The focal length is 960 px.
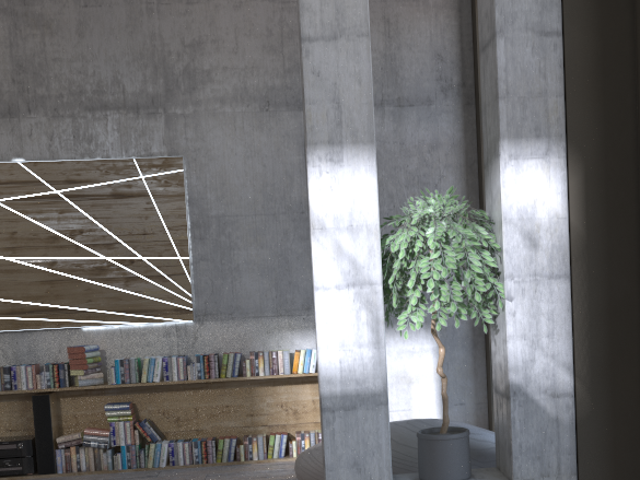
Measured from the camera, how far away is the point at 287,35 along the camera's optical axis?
918 centimetres

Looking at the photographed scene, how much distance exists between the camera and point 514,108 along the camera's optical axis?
5.76 m

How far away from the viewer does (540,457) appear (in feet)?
18.6

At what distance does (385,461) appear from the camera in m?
5.66

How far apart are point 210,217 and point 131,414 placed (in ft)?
6.42

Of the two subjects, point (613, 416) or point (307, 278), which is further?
point (307, 278)

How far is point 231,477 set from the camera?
816 cm

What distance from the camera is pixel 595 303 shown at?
18.8ft

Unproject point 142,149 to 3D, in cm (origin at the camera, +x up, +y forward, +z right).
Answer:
(81, 910, -161)

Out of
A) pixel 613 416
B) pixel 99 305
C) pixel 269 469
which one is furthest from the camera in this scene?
pixel 99 305

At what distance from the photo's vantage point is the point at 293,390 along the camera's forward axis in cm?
904

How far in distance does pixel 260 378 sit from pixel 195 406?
0.74 metres

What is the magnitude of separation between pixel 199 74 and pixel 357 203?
388cm

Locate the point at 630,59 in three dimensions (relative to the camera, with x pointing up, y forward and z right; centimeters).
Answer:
(108, 578, 186)

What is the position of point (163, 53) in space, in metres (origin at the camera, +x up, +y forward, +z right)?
(1.68, 9.14, -1.41)

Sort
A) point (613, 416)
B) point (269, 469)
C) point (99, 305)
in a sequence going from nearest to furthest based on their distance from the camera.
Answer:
point (613, 416)
point (269, 469)
point (99, 305)

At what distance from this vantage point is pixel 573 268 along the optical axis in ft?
18.8

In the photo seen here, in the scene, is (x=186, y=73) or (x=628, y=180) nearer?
(x=628, y=180)

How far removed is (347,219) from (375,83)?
373 centimetres

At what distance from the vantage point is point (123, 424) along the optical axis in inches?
344

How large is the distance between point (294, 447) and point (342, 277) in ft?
11.6

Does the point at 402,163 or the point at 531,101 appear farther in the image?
the point at 402,163

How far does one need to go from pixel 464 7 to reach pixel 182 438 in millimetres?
4841
